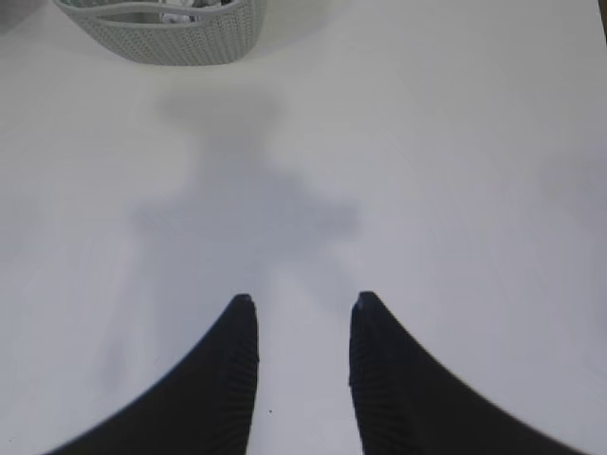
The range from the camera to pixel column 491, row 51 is 38.9 cm.
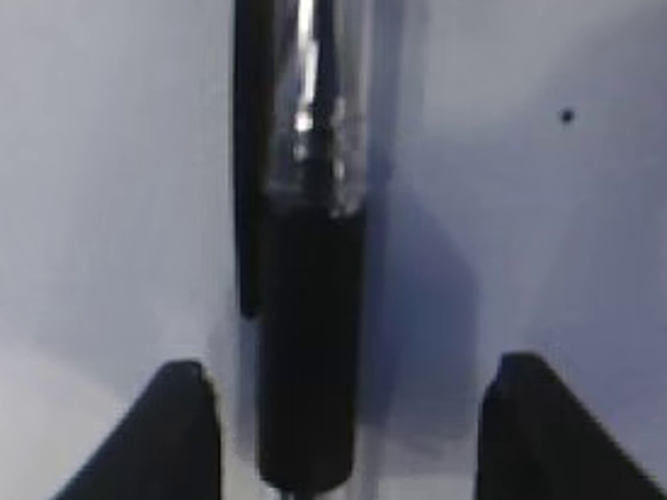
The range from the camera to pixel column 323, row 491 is 12.4 cm.
